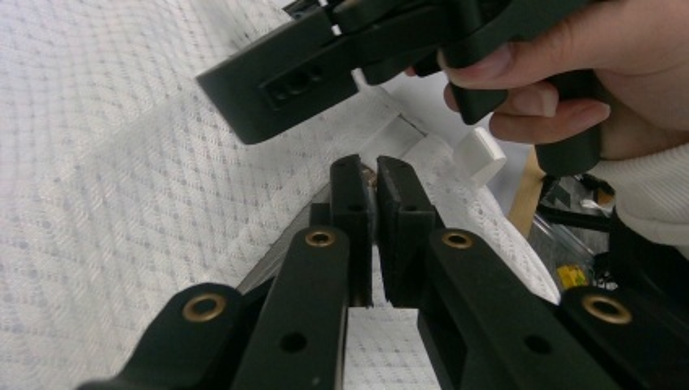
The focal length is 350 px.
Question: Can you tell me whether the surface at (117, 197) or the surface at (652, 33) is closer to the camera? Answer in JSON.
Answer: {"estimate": "surface at (652, 33)"}

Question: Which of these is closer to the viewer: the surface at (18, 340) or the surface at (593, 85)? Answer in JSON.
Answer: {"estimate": "surface at (18, 340)"}

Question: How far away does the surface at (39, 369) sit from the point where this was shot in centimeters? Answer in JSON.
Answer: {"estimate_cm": 10.3}

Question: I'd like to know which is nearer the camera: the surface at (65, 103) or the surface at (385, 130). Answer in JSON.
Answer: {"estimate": "surface at (65, 103)"}

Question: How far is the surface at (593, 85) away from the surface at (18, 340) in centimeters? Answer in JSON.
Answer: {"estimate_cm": 20.9}

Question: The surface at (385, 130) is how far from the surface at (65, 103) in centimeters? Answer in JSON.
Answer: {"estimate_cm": 15.1}

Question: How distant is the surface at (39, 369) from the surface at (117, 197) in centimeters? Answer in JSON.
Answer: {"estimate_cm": 5.8}

